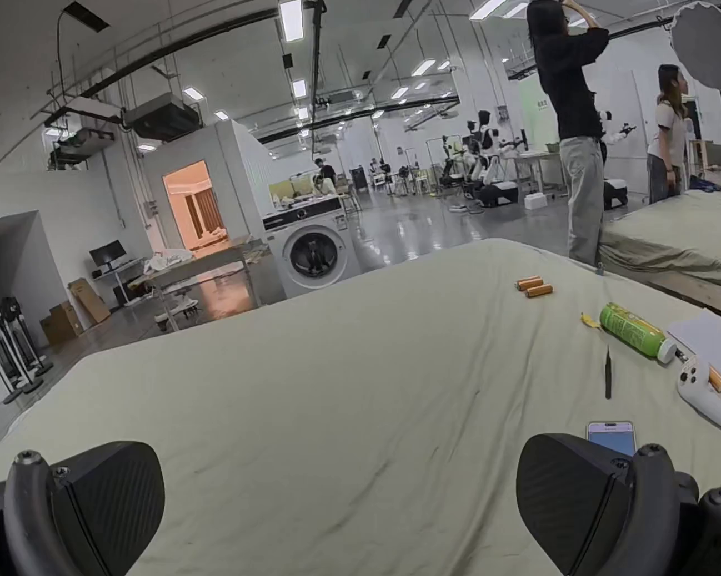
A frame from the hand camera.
Please tell me whether the spot at pixel x=410, y=133 or the spot at pixel x=361, y=499 is farther from the camera. spot at pixel x=410, y=133
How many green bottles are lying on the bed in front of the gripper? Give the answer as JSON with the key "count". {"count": 1}
Compute the depth of the spot at pixel x=507, y=187 in camera coordinates. (in m) Round it. 4.6
how far is it the spot at pixel x=507, y=187 to the spot at pixel x=280, y=375
(in m) Round it. 5.0
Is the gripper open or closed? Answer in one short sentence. The gripper is open.
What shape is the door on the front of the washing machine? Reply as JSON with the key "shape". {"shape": "round"}
From where this photo was taken, how far away is the pale green bed seen at x=330, y=375, in m? Round it. 0.7
